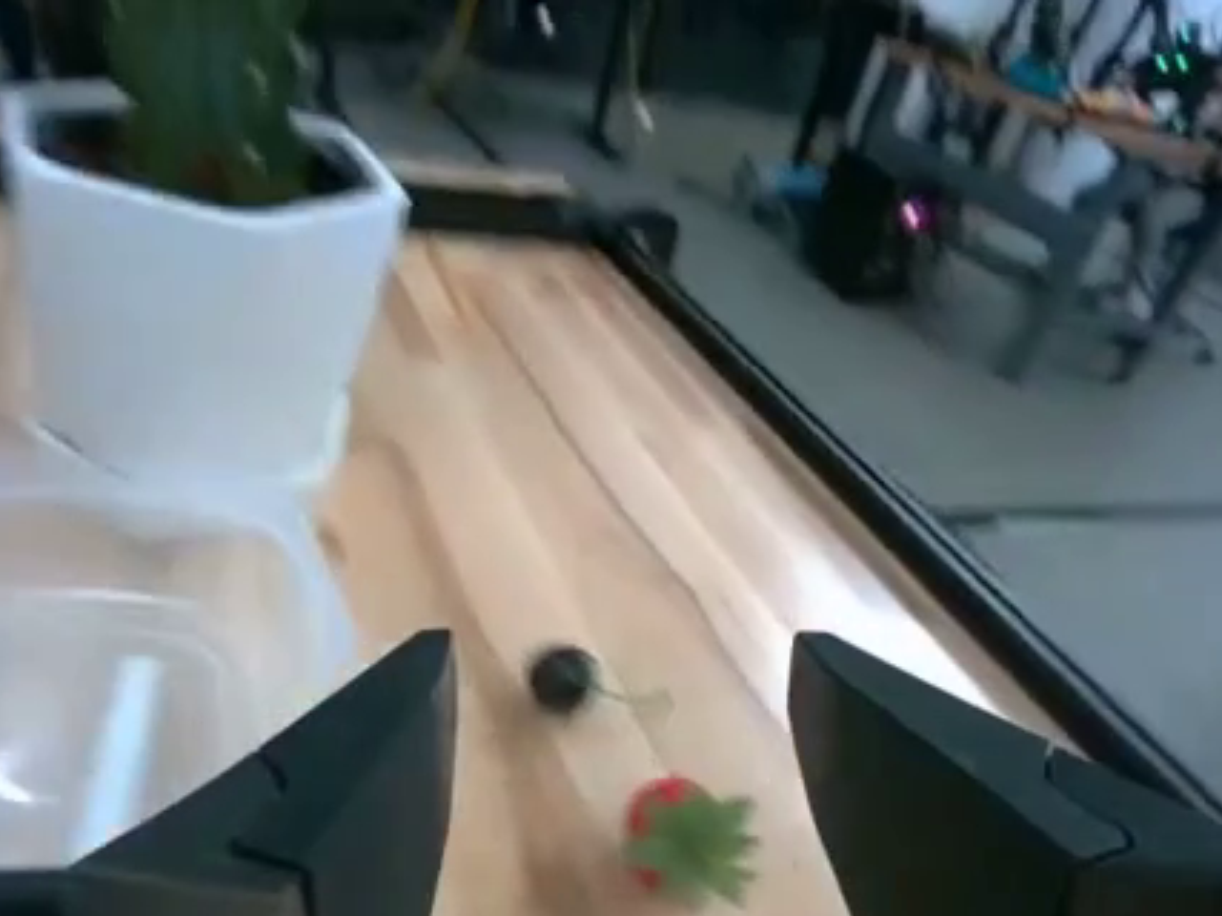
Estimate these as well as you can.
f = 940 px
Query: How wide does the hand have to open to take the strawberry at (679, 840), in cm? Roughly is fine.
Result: That'd be about 4 centimetres.
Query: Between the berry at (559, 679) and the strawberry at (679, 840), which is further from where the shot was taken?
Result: The berry.
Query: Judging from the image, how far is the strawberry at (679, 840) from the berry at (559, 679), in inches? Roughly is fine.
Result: Roughly 3 inches in a straight line.
